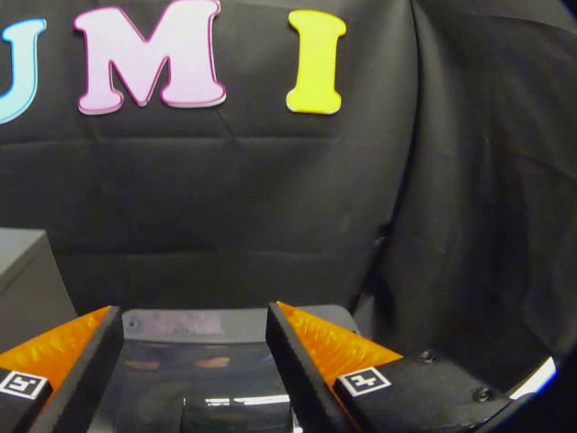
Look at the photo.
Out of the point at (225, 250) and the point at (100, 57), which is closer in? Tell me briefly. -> The point at (100, 57) is in front.
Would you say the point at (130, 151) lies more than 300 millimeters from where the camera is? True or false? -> true
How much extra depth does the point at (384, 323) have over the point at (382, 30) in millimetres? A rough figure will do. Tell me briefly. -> Around 279 millimeters, I think.
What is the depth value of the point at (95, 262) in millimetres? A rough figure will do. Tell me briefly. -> It's 691 millimeters away.
